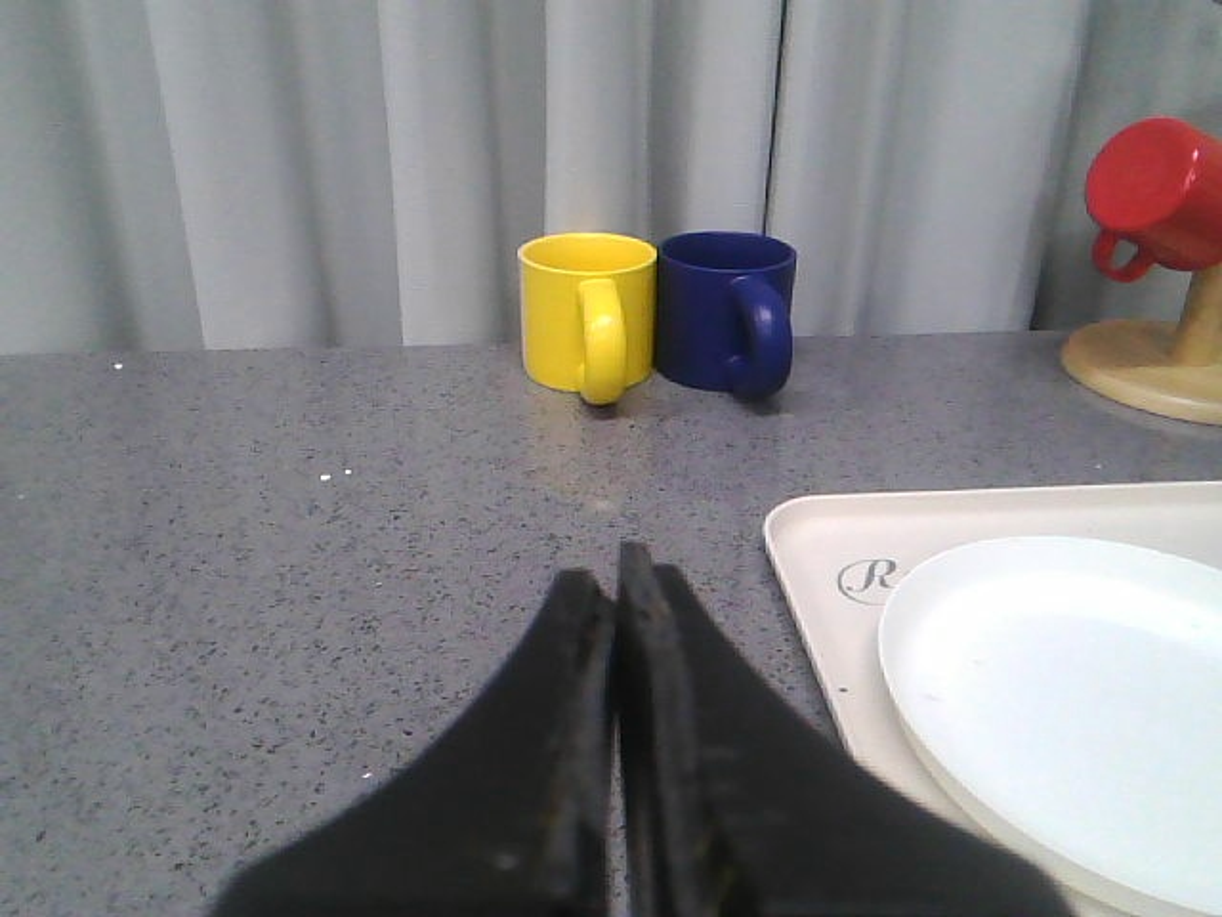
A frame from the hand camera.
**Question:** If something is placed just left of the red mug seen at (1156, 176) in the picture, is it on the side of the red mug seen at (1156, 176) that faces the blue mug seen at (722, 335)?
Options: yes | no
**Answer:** yes

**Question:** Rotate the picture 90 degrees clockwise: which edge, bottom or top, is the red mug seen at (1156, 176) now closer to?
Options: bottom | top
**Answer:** bottom

